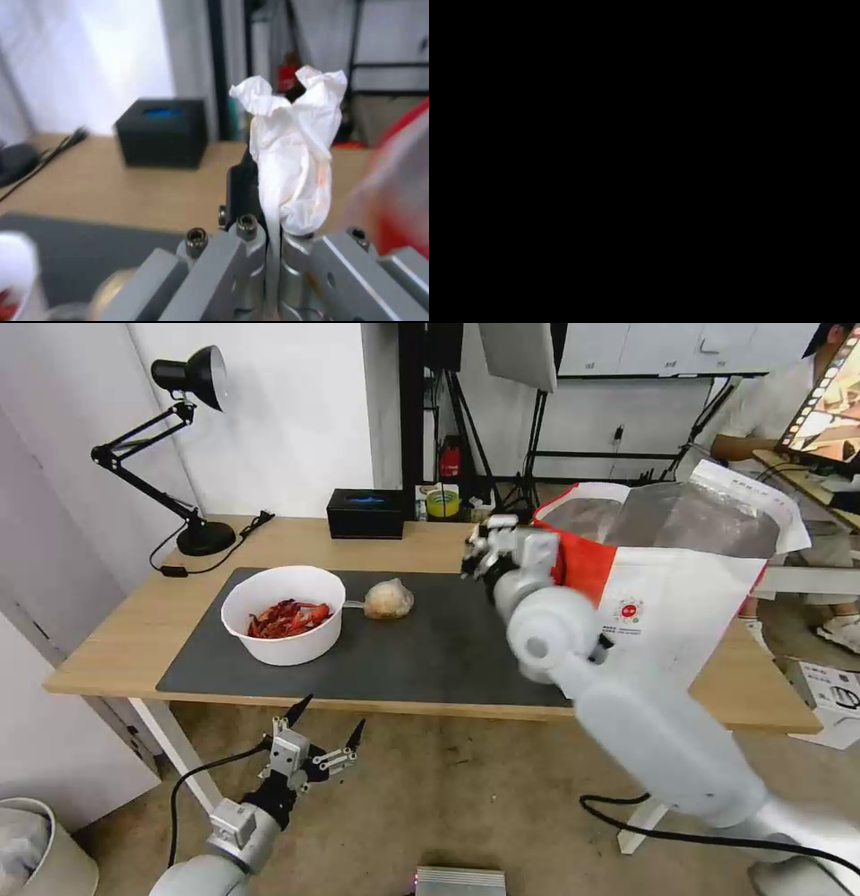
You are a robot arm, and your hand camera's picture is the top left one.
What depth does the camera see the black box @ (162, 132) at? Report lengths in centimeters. Around 58.7 cm.
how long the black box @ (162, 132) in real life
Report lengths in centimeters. around 22.3 cm
